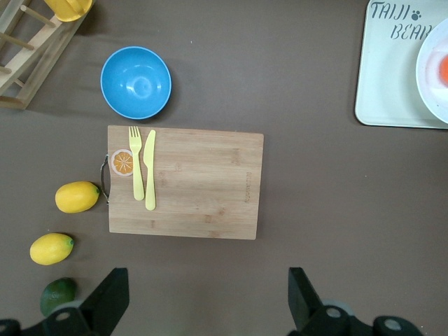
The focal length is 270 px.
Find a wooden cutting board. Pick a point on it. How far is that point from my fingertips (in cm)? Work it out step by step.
Where the fingertips would meet: pixel (209, 273), depth ≈ 16.4 cm
Wooden cutting board: pixel (207, 171), depth ≈ 58.7 cm
Ahead = object depth − fingertip depth = 58.7 − 16.4 = 42.3 cm
Right of the fingertips ≈ -3.0 cm
Down from the fingertips ≈ -6.2 cm
Total distance = √(ahead² + right² + down²) = √(42.3² + (-3.0)² + (-6.2)²) = 42.9 cm
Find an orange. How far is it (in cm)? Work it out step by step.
Position in the image: (122, 157)
Edges: (121, 149), (121, 176)
Span in the image = 176 − 149 = 27 px
Actual span ≈ 5.7 cm
Distance = focal length × actual span / span in the image = 270 × 5.7 / 27 = 57.0 cm
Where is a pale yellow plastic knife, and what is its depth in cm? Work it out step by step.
Position in the image: (148, 154)
Edges: (149, 133), (149, 210)
Span in the image = 210 − 133 = 77 px
Actual span ≈ 16.7 cm
Distance = focal length × actual span / span in the image = 270 × 16.7 / 77 = 58.6 cm
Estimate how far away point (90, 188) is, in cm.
56.6
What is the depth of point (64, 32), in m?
0.527
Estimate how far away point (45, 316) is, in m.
0.595
